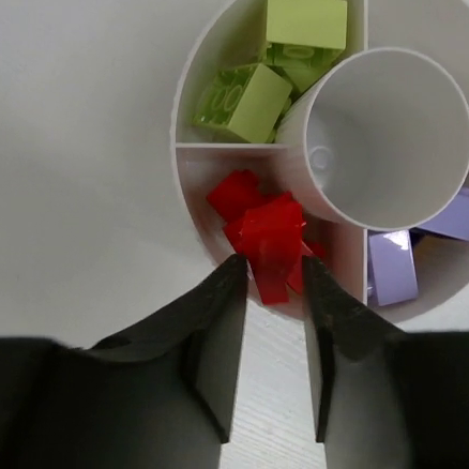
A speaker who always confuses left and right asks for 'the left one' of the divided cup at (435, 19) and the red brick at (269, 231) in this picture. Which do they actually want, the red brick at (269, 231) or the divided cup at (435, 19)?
The divided cup
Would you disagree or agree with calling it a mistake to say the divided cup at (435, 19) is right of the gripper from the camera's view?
Disagree
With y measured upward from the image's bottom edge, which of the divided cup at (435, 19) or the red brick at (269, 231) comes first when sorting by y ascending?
The red brick
